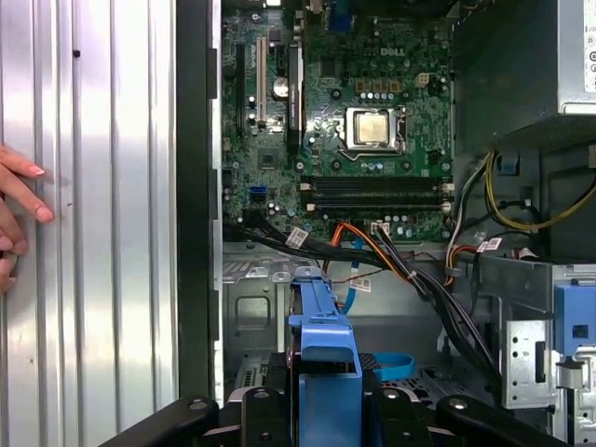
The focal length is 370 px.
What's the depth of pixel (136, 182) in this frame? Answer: About 397 mm
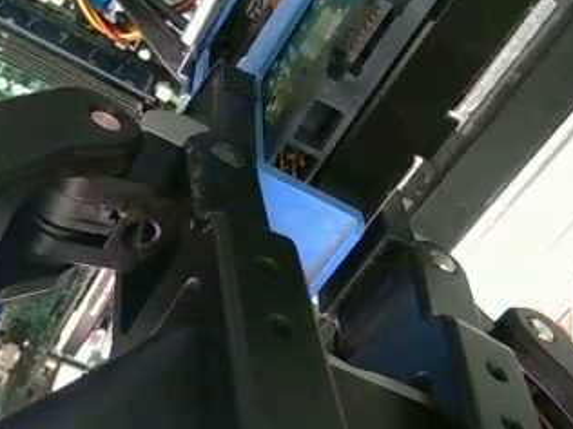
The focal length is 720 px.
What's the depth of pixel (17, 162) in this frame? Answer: About 92 mm
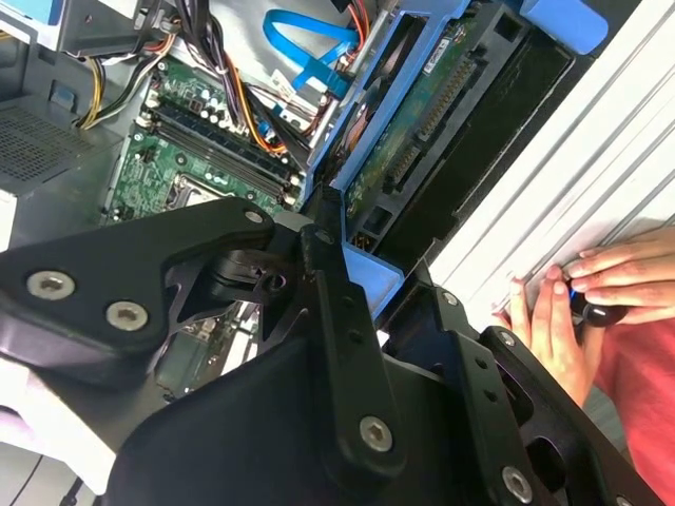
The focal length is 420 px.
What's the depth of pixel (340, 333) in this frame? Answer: About 82 mm
